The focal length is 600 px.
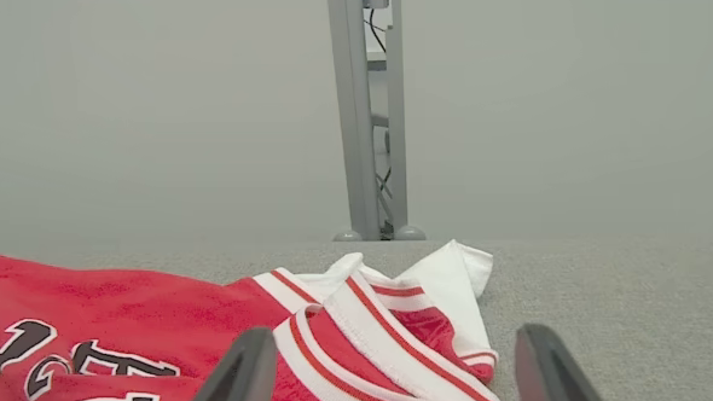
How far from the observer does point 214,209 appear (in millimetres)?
732

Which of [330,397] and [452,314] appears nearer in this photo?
[330,397]

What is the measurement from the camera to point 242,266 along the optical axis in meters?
0.40

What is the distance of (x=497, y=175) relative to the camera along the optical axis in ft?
2.28

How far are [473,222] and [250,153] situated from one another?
27.4cm

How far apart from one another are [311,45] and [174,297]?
0.40 meters

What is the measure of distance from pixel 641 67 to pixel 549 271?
36.3 cm

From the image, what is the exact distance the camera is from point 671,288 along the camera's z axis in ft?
1.11

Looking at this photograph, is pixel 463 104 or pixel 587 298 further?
pixel 463 104

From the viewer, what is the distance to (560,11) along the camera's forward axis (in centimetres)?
62.1

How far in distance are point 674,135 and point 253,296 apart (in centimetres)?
54.1

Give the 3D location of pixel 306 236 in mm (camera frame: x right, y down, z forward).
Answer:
(-62, 44, 738)

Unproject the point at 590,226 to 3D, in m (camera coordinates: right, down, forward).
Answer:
(0.278, 0.030, 0.701)

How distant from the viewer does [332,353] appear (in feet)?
0.77

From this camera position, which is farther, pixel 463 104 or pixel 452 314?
pixel 463 104

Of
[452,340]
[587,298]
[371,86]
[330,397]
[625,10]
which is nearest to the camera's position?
[330,397]

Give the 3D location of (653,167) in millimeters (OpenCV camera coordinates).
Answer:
(333, -38, 664)

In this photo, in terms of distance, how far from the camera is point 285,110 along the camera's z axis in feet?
2.24

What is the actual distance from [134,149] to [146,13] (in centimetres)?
14.8

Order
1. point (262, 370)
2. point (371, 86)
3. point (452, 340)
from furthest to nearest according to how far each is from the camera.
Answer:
point (371, 86) → point (452, 340) → point (262, 370)

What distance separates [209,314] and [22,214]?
1.833ft

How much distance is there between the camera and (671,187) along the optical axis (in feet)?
2.20

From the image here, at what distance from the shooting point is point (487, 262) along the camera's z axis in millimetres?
322
